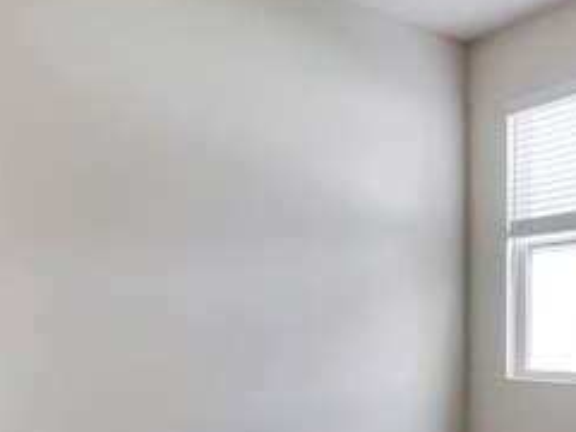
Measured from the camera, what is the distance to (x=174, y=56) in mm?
3564

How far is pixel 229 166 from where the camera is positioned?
11.9 ft

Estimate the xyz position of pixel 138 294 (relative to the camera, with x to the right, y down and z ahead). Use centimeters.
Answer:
(-63, 35, 329)

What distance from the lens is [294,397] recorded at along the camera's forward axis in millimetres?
3652

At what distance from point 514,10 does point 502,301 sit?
159 cm

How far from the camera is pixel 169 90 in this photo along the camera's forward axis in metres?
3.52

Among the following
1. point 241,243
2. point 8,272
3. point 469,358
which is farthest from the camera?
point 469,358

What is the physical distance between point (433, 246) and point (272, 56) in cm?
139

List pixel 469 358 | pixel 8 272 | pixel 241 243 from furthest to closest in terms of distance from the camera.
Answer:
1. pixel 469 358
2. pixel 241 243
3. pixel 8 272

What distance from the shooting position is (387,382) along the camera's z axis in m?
3.99

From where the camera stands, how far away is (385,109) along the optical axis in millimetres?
4226

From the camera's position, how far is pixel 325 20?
4059 millimetres

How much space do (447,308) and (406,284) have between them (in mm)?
348

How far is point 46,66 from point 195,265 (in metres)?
0.99

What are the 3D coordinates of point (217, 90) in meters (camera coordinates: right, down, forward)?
(-0.31, -0.56, 3.65)

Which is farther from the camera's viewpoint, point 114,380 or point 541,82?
point 541,82

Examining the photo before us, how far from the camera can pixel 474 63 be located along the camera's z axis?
4.57 meters

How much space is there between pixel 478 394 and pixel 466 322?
439 mm

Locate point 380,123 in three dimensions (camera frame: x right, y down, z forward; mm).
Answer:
(525, -495, 4193)

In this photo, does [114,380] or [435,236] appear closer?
[114,380]

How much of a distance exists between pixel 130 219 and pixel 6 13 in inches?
35.3

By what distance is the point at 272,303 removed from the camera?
3.65 metres

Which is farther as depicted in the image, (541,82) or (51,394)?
(541,82)
